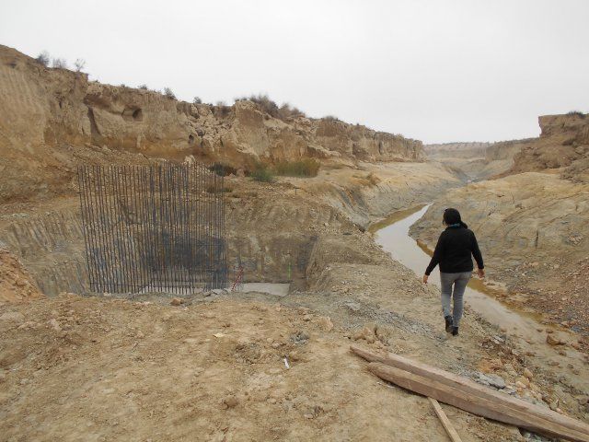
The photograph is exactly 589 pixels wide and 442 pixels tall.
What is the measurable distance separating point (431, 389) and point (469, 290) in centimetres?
938

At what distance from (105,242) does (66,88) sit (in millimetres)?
8098

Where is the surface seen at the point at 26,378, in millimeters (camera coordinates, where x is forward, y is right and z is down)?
(3580, -2646, 1547)

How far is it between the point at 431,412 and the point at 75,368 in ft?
11.4

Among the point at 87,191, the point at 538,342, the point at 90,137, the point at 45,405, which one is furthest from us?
the point at 90,137

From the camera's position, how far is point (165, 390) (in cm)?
334

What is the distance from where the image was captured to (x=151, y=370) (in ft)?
12.0

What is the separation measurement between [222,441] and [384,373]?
164 cm

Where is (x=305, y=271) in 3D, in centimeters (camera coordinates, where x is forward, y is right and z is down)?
(1221, 36, 169)

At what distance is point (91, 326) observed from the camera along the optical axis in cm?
443

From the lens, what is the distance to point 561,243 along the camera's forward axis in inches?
511

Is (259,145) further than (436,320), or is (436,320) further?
(259,145)

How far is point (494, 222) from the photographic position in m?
16.6

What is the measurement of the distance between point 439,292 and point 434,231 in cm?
1175

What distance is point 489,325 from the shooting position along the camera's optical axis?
7516mm

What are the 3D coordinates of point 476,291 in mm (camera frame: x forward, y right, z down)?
(11570, 5793, 2244)

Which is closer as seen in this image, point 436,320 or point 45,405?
point 45,405

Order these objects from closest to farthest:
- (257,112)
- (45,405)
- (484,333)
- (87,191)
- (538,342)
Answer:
(45,405)
(484,333)
(538,342)
(87,191)
(257,112)

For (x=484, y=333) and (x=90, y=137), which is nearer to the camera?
(x=484, y=333)

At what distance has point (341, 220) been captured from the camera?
1477cm

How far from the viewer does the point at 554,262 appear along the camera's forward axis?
12.3 m

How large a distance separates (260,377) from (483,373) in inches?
101

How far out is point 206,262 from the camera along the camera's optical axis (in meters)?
11.6
